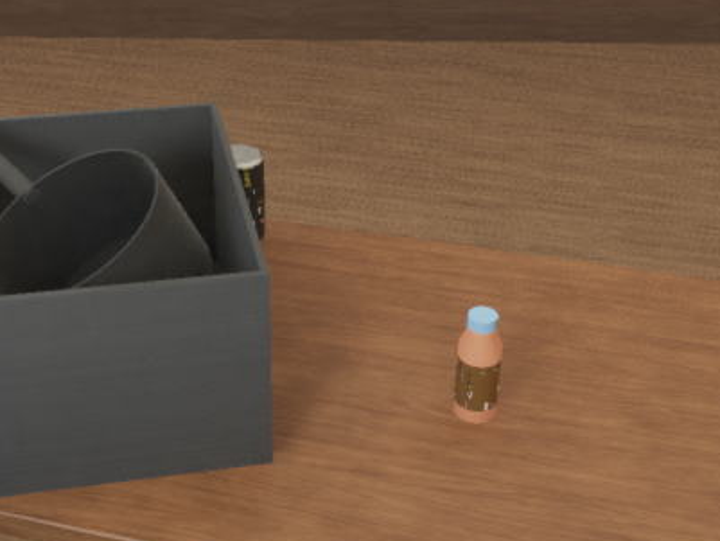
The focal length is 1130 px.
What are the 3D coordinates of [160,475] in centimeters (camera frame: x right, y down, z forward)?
(-19.5, 20.0, 110.9)

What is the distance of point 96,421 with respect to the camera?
1058 mm

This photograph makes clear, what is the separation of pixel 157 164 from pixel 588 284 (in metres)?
0.556

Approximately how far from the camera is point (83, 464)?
108.0 cm

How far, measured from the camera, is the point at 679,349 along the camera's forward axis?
4.336ft

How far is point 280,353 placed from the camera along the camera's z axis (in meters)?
1.291

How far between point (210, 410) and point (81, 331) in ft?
0.504

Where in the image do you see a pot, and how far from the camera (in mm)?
(85, 225), 1185 mm

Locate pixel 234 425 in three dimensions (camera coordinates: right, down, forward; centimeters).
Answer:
(-12.2, 14.9, 109.7)

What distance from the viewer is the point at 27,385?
1020mm

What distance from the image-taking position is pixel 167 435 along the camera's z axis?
42.74 inches

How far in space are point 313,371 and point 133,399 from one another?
0.263 metres

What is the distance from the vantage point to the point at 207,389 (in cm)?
106.8

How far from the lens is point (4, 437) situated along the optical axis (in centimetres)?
104.3

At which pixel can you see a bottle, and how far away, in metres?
(478,367), 1.160 metres

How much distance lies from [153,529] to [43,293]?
244 mm
